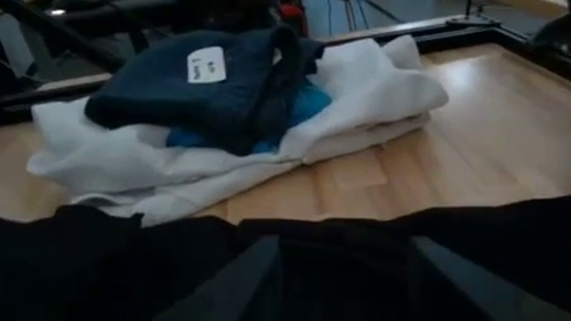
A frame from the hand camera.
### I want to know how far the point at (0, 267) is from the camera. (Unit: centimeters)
Approximately 31.1 cm.

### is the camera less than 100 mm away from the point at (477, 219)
No

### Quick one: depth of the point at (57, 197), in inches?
16.1 in from the camera.

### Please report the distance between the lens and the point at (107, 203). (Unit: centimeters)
That's 35.7 cm.

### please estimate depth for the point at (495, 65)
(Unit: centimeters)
53.6 cm, roughly.

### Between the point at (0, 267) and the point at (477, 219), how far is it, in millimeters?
I get 335 mm.

